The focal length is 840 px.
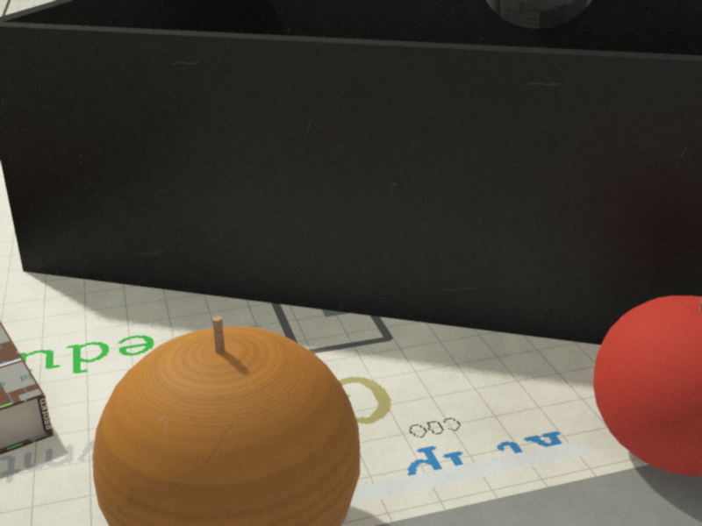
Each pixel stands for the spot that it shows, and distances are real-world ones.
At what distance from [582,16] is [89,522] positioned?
1.521 ft

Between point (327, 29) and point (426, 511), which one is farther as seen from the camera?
point (327, 29)

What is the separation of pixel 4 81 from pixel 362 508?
24.6cm

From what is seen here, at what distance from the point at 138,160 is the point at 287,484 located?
0.683 feet

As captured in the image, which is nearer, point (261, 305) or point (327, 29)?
point (261, 305)

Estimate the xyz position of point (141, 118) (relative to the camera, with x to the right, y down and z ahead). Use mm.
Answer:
(-90, -62, 362)

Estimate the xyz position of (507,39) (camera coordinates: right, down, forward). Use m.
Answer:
(0.110, -0.158, 0.592)

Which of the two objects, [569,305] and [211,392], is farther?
[569,305]

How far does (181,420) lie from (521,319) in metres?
0.189

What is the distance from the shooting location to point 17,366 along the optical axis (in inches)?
12.15

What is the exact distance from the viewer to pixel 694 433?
0.253m

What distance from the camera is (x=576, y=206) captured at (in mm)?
329

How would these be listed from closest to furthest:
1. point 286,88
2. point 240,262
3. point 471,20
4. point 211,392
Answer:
point 211,392 < point 286,88 < point 240,262 < point 471,20

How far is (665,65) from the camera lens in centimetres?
29.8

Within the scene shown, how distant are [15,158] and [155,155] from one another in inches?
2.85

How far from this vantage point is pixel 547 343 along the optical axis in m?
0.354

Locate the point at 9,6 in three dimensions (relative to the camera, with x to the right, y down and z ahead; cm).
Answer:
(-44.6, -33.5, 109.9)

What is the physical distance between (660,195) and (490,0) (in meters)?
0.271

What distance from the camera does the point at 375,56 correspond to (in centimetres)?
32.4

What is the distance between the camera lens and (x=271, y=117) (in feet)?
1.137

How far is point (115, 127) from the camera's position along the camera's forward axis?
1.207ft

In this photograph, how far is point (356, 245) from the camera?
1.188 feet

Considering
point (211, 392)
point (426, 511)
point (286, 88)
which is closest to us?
point (211, 392)
